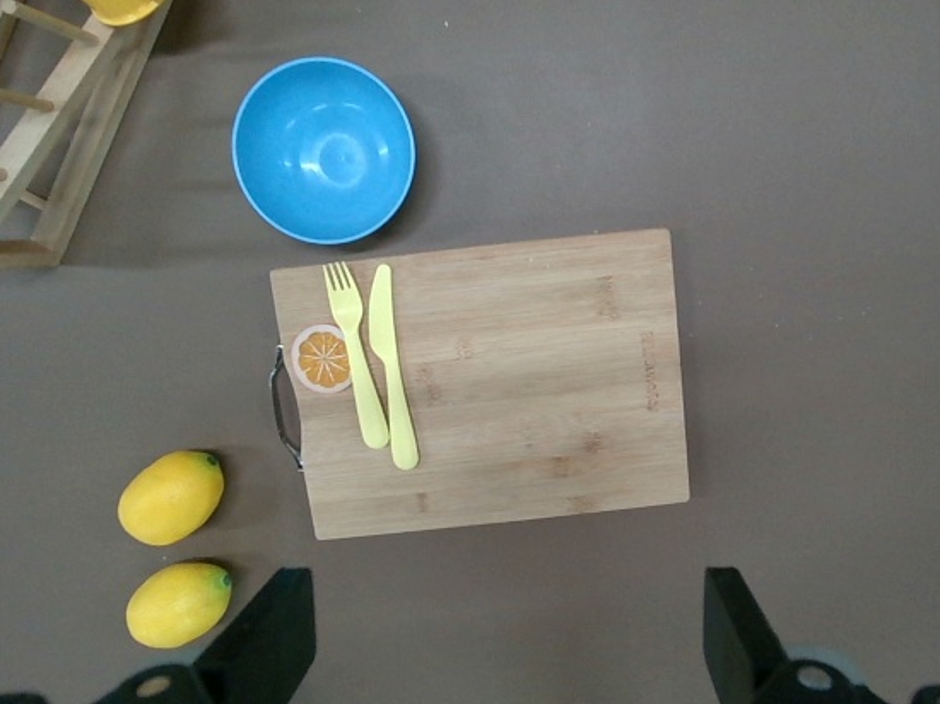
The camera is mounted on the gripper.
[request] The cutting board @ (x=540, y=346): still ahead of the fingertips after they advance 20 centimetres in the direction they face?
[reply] yep
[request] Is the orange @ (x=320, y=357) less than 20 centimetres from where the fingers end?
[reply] nope
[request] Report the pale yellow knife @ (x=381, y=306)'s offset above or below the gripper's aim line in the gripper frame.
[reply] up by 4.9 centimetres
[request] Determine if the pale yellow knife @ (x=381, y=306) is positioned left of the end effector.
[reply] yep
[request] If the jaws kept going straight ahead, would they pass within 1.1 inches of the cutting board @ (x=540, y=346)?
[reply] yep
